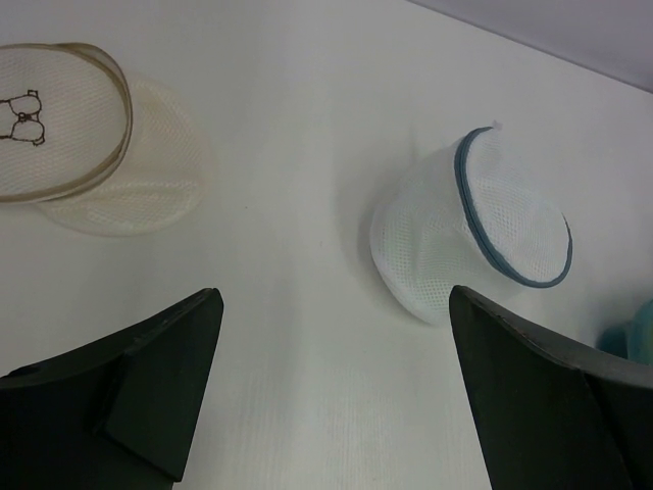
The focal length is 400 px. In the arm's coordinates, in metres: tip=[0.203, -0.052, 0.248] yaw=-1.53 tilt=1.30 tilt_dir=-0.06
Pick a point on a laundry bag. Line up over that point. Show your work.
Laundry bag: pixel (465, 219)
Where the gripper would land: (243, 366)
Offset right in the picture ~ 0.146 m
Offset up in the picture ~ 0.106 m
Picture right, in the arm's axes = (cos(yaw), sin(yaw)) = (cos(-1.53), sin(-1.53)) = (0.041, -0.999)
Picture up, in the arm's axes = (-sin(yaw), cos(yaw)) = (0.999, 0.041)
Move = offset right * picture right + offset up * picture up = 0.146 * (0.041, -0.999) + 0.106 * (0.999, 0.041) = (0.112, -0.142) m
Goal = tip + move = (0.203, -0.052) + (0.112, -0.142) = (0.315, -0.194) m
Length of the move = sqrt(0.112**2 + (-0.142)**2) = 0.181 m
Lined up already (within 0.02 m)? 0.181 >= 0.02, so no
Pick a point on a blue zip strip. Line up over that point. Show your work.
Blue zip strip: pixel (497, 260)
Where the gripper would land: (243, 366)
Offset right in the picture ~ 0.174 m
Offset up in the picture ~ 0.075 m
Picture right, in the arm's axes = (cos(yaw), sin(yaw)) = (cos(-1.53), sin(-1.53)) = (0.041, -0.999)
Picture up, in the arm's axes = (-sin(yaw), cos(yaw)) = (0.999, 0.041)
Move = offset right * picture right + offset up * picture up = 0.174 * (0.041, -0.999) + 0.075 * (0.999, 0.041) = (0.082, -0.171) m
Goal = tip + move = (0.203, -0.052) + (0.082, -0.171) = (0.285, -0.223) m
Length of the move = sqrt(0.082**2 + (-0.171)**2) = 0.190 m
Lined up already (within 0.02 m)? 0.190 >= 0.02, so no
